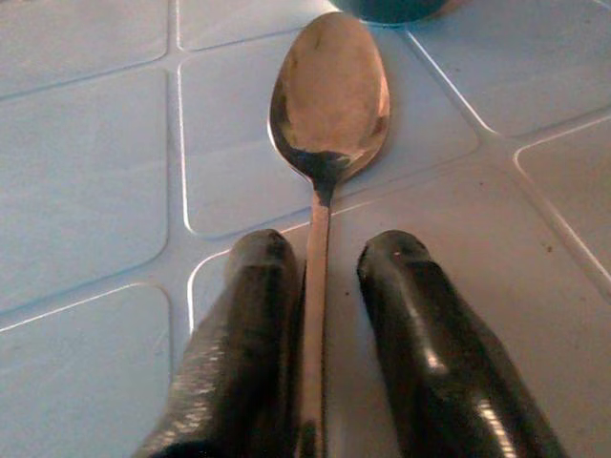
(1) Estimate the distance that separates the surface at 166,26 and the surface at 188,19. Report lengths in inches.
Solution: 0.4
(2) Estimate the distance that separates the surface at 558,121 and the surface at 555,247. Report lengths in inches.
Solution: 2.0
(3) Estimate the distance that separates the surface at 352,233 and the surface at 139,351. Report lengths in inches.
Solution: 2.6
(4) Which of the surface at 188,19 and the surface at 491,208 is the camera farther from?
Solution: surface at 188,19
(5) What is the depth value of the surface at 558,121 in inches?
Solution: 5.2
(6) Compute the depth of the surface at 352,233 in camera coordinates. Report lengths in inches.
Solution: 4.5
